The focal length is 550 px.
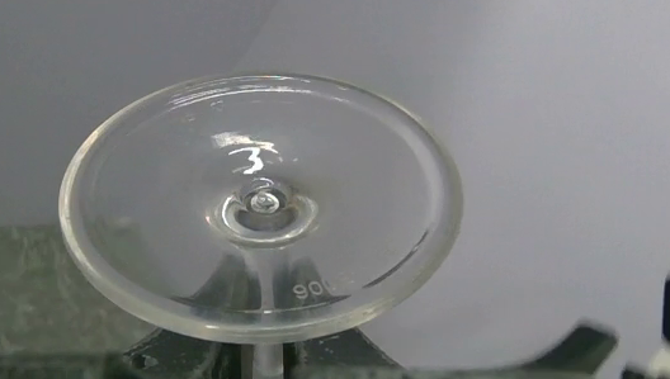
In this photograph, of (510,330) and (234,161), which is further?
(510,330)

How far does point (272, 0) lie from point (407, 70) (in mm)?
241

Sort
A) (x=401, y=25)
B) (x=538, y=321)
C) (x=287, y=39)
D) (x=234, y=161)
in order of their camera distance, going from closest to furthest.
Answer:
(x=234, y=161) → (x=538, y=321) → (x=401, y=25) → (x=287, y=39)

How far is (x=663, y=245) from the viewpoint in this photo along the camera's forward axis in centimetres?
56.9

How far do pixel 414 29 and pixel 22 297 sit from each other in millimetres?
594

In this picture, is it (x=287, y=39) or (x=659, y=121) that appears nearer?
(x=659, y=121)

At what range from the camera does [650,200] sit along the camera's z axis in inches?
22.64

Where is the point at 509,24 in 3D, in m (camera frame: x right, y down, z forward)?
(0.197, -0.187, 0.639)

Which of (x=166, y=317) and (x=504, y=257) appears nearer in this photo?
(x=166, y=317)

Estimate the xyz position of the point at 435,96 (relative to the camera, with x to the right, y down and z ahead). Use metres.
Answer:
(0.122, -0.112, 0.678)

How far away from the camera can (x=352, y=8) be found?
73.1 centimetres

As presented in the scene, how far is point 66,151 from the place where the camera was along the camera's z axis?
71.8cm

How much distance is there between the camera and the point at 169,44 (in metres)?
0.718

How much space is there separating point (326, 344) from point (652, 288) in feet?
1.932

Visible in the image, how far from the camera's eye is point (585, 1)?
0.603 metres

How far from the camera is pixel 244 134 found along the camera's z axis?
0.369 feet

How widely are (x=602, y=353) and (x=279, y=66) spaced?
598mm

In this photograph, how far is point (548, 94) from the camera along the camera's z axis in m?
0.619

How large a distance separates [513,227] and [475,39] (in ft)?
0.732

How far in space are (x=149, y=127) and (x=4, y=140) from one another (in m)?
0.643

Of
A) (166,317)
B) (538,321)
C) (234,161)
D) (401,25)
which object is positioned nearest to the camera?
(166,317)

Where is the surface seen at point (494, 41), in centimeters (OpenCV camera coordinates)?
(18.2, -17.1, 64.6)

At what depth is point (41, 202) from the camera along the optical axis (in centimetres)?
75.0
